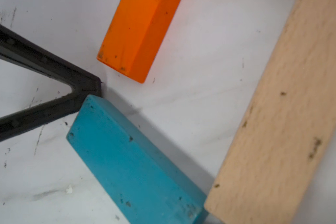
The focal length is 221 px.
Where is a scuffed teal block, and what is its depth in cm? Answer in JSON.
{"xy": [132, 174], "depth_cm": 10.0}
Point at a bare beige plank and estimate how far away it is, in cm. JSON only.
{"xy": [305, 102], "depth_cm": 7.5}
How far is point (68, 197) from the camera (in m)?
0.14
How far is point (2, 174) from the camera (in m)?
0.18
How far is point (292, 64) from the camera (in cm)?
7.8
